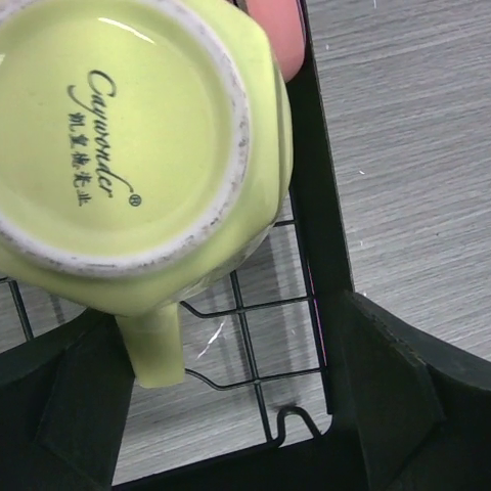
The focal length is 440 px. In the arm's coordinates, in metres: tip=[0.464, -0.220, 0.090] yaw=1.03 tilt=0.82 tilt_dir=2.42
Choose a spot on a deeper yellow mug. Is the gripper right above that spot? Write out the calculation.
Deeper yellow mug: pixel (102, 113)
Going straight down, the gripper lands at: (215, 274)
Offset right in the picture ≈ -0.035 m
Offset up in the picture ≈ 0.045 m
Picture right, in the arm's axes = (cos(yaw), sin(yaw)) = (cos(1.03), sin(1.03)) = (0.515, 0.857)
Picture up, in the arm's axes = (-sin(yaw), cos(yaw)) = (-0.857, 0.515)
Move = offset right * picture right + offset up * picture up = -0.035 * (0.515, 0.857) + 0.045 * (-0.857, 0.515) = (-0.057, -0.007) m
New position = tip + move = (0.464, -0.220) + (-0.057, -0.007) = (0.407, -0.227) m
Distance to move = sqrt((-0.057)^2 + (-0.007)^2) = 0.057 m
Lined up (within 0.02 m)? 0.057 >= 0.02, so no
